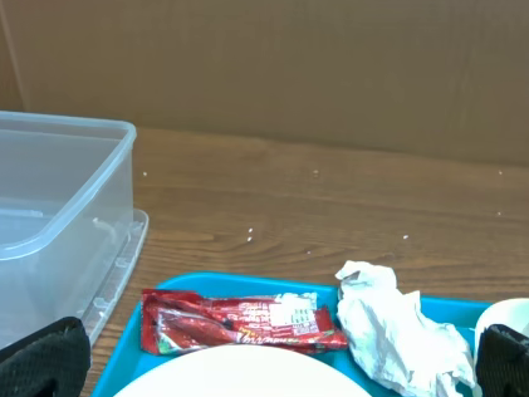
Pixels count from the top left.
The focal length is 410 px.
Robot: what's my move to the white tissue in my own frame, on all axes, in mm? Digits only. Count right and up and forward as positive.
76, -122, 109

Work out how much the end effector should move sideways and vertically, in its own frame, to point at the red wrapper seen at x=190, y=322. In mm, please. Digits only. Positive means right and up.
-66, -129

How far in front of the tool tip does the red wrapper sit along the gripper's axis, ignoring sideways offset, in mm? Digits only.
142

